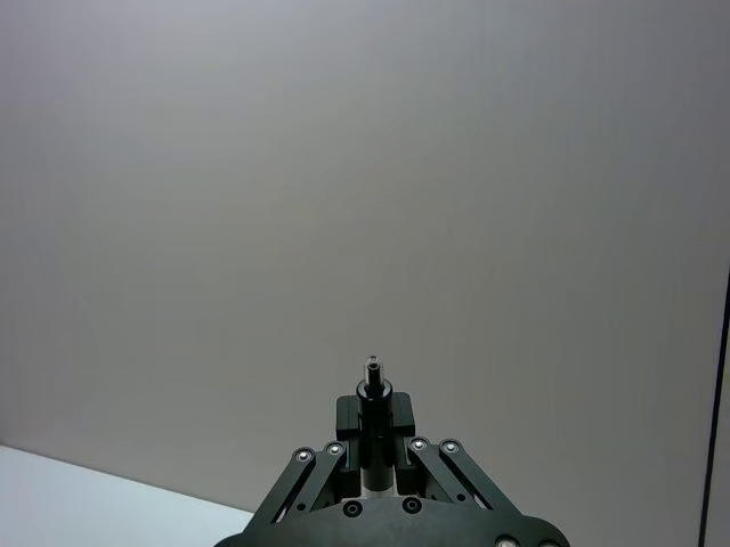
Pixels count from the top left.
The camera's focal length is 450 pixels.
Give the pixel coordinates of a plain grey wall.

<342, 204>

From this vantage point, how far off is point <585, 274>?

That's 38.2 cm.

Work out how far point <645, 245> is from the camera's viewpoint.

Approximately 36.0 cm.

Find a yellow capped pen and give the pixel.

This photo doesn't show any yellow capped pen.

